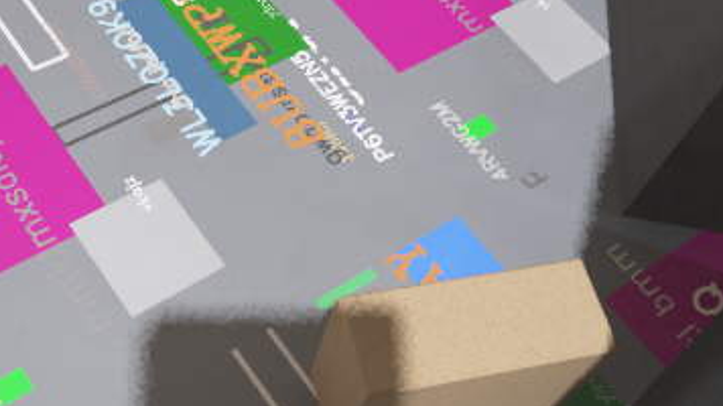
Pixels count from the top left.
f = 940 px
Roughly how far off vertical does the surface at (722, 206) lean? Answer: 0 degrees
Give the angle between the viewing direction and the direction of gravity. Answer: 34 degrees
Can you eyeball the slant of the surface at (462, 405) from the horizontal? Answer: 90 degrees
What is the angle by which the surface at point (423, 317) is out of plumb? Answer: 90 degrees
